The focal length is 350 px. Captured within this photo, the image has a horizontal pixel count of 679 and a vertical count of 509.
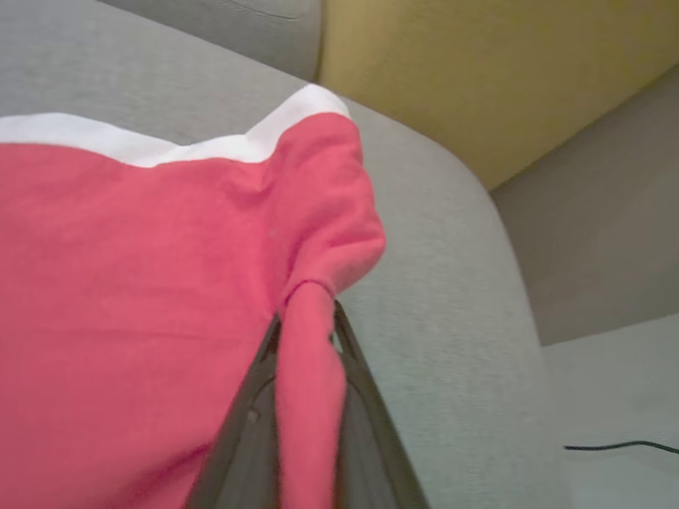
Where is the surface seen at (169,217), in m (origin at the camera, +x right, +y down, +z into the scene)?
(-0.092, -0.020, 0.184)

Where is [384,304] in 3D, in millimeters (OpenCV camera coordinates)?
(28, 31, 220)

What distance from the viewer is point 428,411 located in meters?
0.201

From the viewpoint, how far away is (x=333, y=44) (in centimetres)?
41.1

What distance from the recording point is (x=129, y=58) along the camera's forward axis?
0.706 ft

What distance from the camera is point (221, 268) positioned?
7.17 inches

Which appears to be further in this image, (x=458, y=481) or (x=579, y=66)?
(x=579, y=66)

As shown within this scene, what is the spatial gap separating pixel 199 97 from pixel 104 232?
115 mm

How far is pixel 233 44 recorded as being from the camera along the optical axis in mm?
373

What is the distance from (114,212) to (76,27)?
0.132 m

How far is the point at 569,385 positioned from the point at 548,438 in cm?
47.7

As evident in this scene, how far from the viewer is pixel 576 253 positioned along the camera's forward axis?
0.463 meters

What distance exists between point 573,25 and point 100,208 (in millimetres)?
422

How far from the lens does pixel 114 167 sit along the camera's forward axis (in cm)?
18.2

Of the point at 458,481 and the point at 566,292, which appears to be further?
the point at 566,292

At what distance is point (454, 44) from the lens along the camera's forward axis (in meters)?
0.356

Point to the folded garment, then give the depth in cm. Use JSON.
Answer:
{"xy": [64, 282], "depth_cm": 14.8}

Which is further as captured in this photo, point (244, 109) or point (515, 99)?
point (515, 99)
